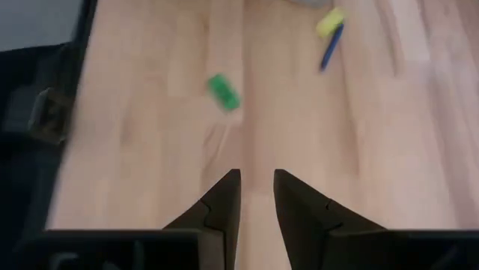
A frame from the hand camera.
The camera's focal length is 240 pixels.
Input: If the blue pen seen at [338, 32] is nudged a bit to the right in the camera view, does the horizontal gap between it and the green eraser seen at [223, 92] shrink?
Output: no
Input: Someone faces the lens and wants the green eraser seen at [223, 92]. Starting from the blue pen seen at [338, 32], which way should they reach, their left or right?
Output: right
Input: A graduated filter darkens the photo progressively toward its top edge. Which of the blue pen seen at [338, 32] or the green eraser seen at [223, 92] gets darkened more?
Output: the blue pen
